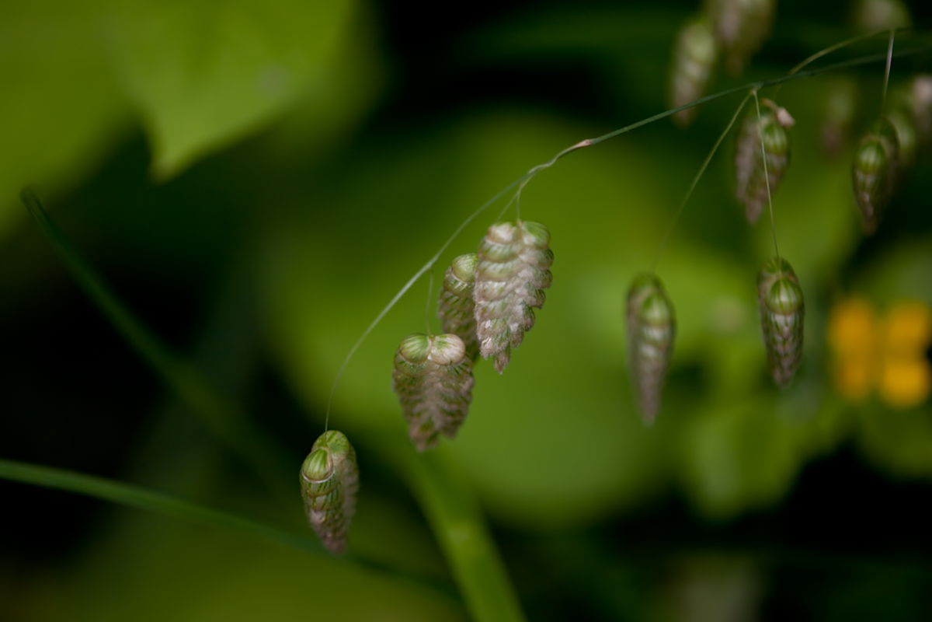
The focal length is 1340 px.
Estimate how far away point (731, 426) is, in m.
0.189
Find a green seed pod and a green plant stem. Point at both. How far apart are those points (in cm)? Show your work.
Green seed pod: at (509, 285), depth: about 11.1 cm
Green plant stem: at (164, 359), depth: about 16.1 cm
Offset in the image plane: about 4.1 cm
Depth offset = 16.1 - 11.1 = 5.0 cm
Total distance = sqrt(offset in the image plane^2 + depth offset^2) = sqrt(4.1^2 + 5.0^2) = 6.5 cm
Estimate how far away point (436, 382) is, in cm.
11.9
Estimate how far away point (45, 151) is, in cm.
19.6
